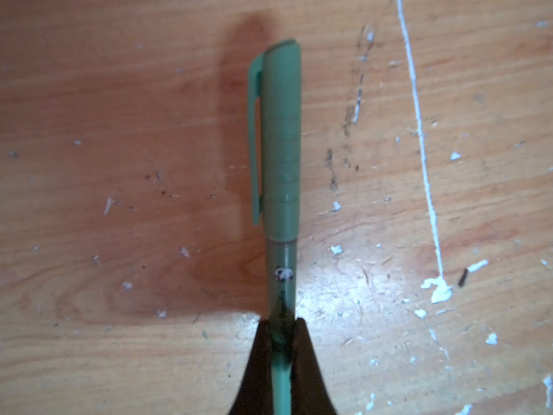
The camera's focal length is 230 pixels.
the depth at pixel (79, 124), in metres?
I'd estimate 0.082 m.
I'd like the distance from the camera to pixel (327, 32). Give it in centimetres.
Pixel (327, 32) sits about 8.3 cm away.
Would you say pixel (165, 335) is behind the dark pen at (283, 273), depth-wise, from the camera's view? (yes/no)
Yes.
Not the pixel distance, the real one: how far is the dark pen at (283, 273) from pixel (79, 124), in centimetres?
Straight line: 8.8 cm.
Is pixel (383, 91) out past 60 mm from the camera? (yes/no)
Yes.
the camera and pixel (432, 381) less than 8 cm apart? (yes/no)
No.
